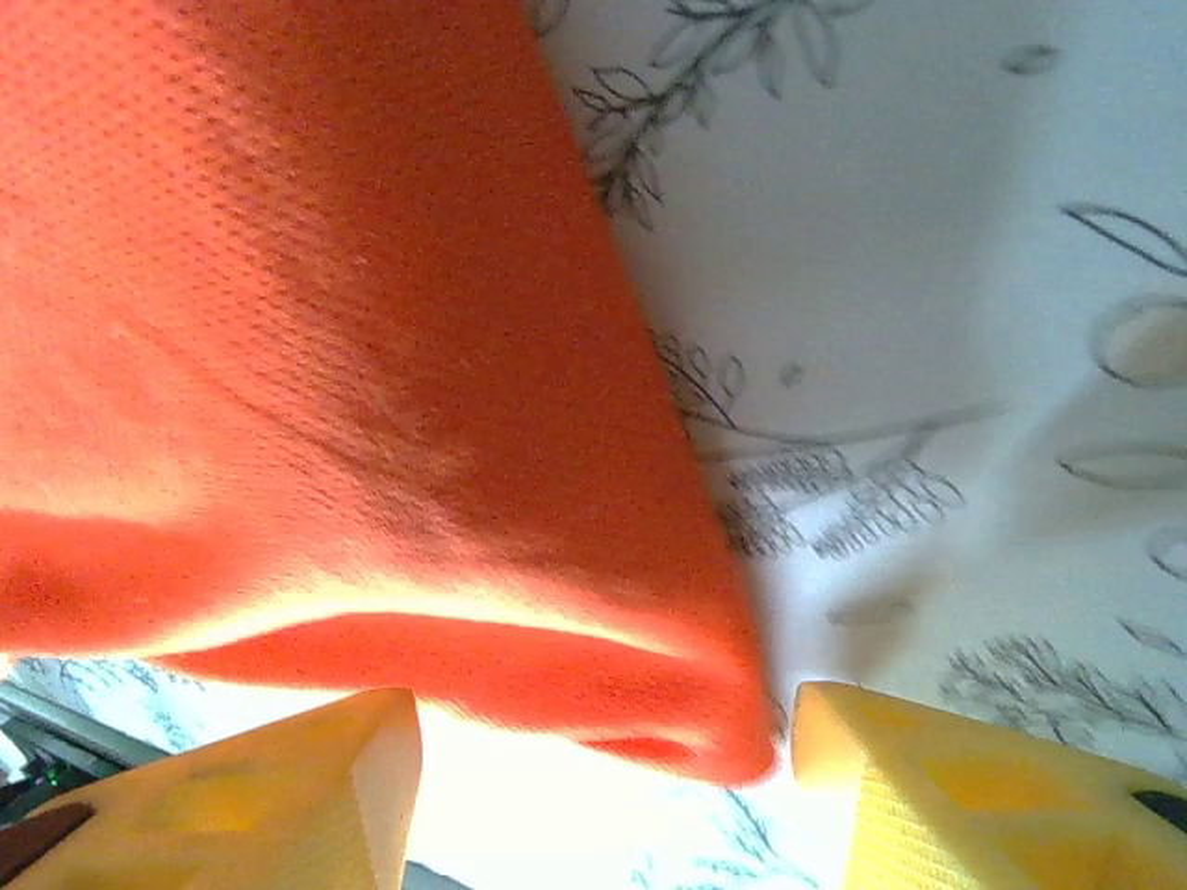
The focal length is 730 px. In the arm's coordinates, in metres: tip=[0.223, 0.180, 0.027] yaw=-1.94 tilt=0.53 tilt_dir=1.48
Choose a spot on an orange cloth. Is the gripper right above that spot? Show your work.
Orange cloth: at (340, 431)
Where the gripper would land: (648, 655)
Gap right in the image ≈ -0.032 m
Gap up in the image ≈ 0.037 m
Image right, in the arm's axes = (cos(yaw), sin(yaw)) = (cos(-1.94), sin(-1.94)) = (-0.361, -0.933)
Image up, in the arm's axes = (-sin(yaw), cos(yaw)) = (0.933, -0.361)
Move = gap right × image right + gap up × image up = -0.032 × (-0.361, -0.933) + 0.037 × (0.933, -0.361) = (0.046, 0.016) m
Target = tip + move = (0.223, 0.180) + (0.046, 0.016) = (0.269, 0.196) m
Distance to move = √(0.046² + 0.016²) = 0.049 m
Lined up (within 0.02 m)? 0.049 ≥ 0.02, so no
